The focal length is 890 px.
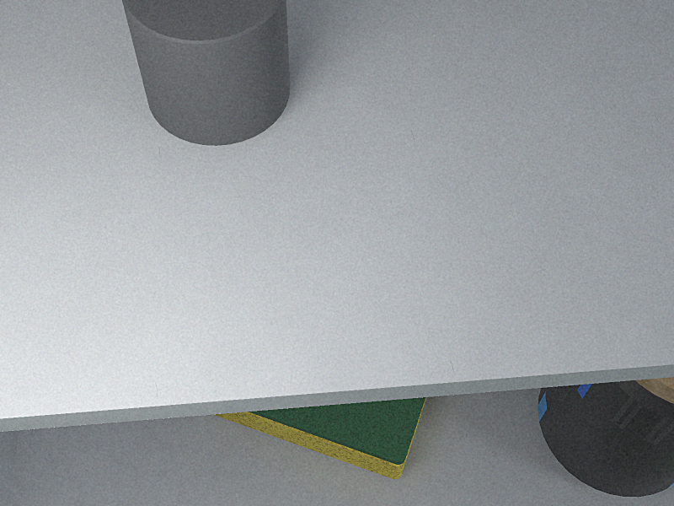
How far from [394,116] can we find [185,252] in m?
0.087

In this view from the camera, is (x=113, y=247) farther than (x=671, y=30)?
No

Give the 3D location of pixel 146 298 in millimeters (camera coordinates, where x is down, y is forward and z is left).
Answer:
(14, 272, 58)

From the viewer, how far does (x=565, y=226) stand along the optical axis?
28.7 cm

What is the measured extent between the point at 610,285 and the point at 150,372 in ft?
0.467

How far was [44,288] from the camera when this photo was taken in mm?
273

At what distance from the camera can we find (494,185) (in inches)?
11.61

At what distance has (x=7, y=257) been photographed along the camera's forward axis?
278 millimetres

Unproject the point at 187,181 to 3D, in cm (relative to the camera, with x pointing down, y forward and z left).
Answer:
(-2.4, 29.4, 4.9)

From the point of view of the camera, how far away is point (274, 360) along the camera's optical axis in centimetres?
26.2

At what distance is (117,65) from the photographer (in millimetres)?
320

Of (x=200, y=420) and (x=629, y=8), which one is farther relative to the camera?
(x=200, y=420)

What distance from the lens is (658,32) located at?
0.332m

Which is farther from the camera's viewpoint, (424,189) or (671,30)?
(671,30)

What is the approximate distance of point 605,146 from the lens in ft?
0.998

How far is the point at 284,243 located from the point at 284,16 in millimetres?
71

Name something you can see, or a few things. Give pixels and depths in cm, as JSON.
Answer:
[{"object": "cylinder", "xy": [212, 65], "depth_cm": 26.8}]

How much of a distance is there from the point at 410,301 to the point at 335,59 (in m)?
0.101
